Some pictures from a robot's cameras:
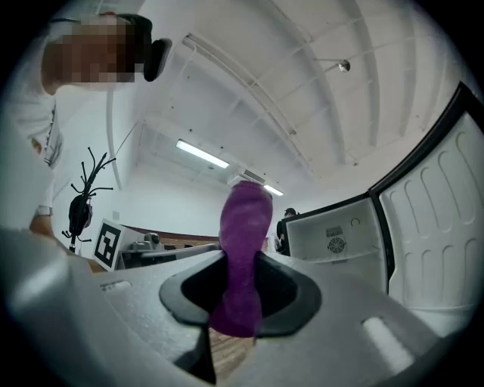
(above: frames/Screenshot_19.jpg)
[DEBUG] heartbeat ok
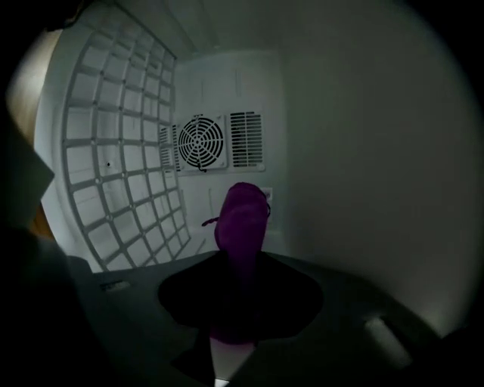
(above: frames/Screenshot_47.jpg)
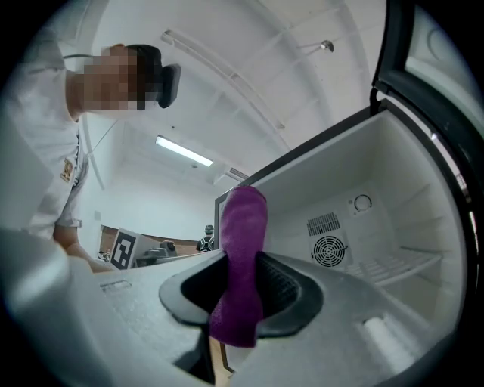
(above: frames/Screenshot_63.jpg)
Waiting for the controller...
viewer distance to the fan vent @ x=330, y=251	0.24 meters
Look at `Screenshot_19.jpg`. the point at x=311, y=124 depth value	2.28 meters
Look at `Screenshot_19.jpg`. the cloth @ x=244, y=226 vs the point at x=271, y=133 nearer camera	the cloth @ x=244, y=226
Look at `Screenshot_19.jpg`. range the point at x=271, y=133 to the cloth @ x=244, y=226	3.00 meters
